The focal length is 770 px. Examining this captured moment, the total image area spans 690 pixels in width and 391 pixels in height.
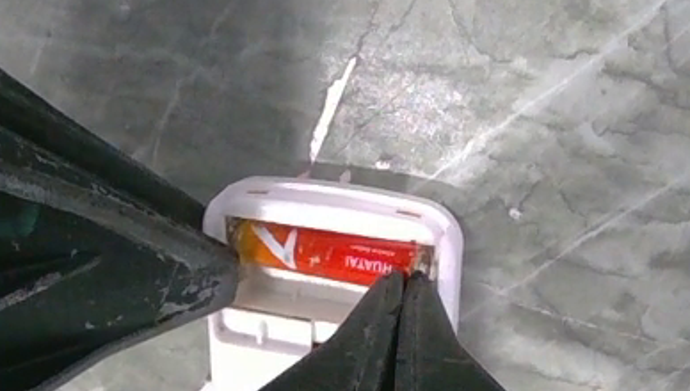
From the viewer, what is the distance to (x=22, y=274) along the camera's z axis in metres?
0.128

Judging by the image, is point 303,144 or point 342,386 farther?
point 303,144

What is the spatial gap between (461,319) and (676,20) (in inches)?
3.02

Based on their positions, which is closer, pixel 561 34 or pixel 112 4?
pixel 561 34

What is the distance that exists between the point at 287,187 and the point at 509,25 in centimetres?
5.6

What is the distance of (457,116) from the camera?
151 millimetres

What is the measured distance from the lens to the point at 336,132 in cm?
16.2

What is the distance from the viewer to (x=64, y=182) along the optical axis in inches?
4.75

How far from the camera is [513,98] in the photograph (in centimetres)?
14.6

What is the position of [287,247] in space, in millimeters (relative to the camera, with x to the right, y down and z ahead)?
(-11, 11, 162)

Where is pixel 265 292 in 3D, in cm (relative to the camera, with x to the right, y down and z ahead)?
(-1.6, 2.0, 16.6)

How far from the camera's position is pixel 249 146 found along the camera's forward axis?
170mm

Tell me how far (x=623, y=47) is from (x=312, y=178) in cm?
7.0

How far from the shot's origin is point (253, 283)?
16.7cm

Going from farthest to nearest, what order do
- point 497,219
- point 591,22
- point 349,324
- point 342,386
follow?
point 497,219 → point 591,22 → point 349,324 → point 342,386

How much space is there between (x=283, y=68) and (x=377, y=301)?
5.8 cm

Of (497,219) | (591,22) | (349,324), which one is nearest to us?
(349,324)

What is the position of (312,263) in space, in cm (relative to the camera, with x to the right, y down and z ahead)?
(-0.6, 1.4, 16.1)

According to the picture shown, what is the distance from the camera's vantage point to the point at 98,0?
17.0 cm

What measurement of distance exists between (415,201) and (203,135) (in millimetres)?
50

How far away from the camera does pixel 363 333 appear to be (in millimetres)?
110

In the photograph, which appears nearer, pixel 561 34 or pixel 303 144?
pixel 561 34

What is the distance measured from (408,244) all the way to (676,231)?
53mm
